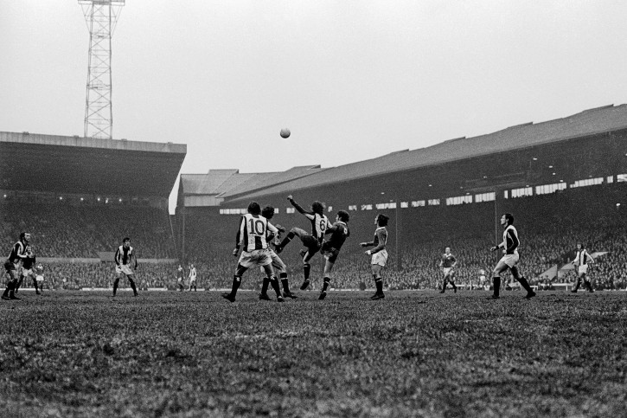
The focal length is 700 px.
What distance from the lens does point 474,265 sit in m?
44.9

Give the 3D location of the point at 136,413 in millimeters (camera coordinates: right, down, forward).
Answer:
(-993, 1143, 3922)

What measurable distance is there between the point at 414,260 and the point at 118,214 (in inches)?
1179

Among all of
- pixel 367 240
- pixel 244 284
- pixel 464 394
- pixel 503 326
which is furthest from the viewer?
pixel 367 240

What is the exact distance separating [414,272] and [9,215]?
3604 cm

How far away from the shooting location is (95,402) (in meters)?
4.29

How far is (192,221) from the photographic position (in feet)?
241

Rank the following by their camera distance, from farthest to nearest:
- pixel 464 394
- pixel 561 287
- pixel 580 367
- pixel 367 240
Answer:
1. pixel 367 240
2. pixel 561 287
3. pixel 580 367
4. pixel 464 394

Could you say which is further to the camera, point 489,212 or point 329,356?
point 489,212

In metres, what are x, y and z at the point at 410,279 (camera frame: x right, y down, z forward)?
(6.29, 4.60, 45.47)

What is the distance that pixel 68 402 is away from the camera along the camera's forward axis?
4.31m

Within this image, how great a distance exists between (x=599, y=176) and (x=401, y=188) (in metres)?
14.6

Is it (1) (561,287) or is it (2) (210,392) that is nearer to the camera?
(2) (210,392)

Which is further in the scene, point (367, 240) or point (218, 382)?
point (367, 240)

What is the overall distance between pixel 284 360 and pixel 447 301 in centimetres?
973

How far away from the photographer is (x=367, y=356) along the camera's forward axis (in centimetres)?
576

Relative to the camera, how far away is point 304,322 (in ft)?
29.0

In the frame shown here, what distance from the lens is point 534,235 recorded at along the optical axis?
47219 mm

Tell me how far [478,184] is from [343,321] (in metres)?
45.3

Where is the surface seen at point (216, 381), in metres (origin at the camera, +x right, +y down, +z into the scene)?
(-0.66, 1.18, 4.80)

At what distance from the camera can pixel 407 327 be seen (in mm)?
7867

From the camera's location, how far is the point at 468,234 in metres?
52.0

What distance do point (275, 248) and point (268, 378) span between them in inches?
497
